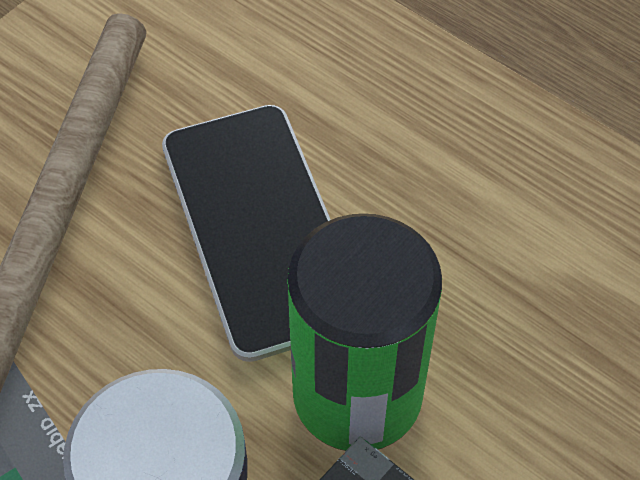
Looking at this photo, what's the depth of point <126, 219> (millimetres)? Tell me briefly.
The camera is 669 mm from point <126, 219>.
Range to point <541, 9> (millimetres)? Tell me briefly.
2001 mm from the camera.
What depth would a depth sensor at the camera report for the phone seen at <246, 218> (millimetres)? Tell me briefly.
It's 659 mm away.
